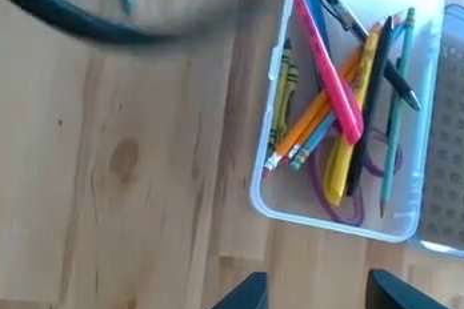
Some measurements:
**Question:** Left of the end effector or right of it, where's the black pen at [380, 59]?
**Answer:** Right.

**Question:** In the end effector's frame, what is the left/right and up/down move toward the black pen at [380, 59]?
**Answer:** 7.7 centimeters to the right, 5.1 centimeters up.

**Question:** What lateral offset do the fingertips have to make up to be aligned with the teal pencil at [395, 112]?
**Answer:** 9.3 centimeters to the right.

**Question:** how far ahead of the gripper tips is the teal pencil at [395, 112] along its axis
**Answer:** Approximately 27.3 centimeters.

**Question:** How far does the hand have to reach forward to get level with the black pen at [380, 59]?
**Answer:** Approximately 27.5 centimeters.

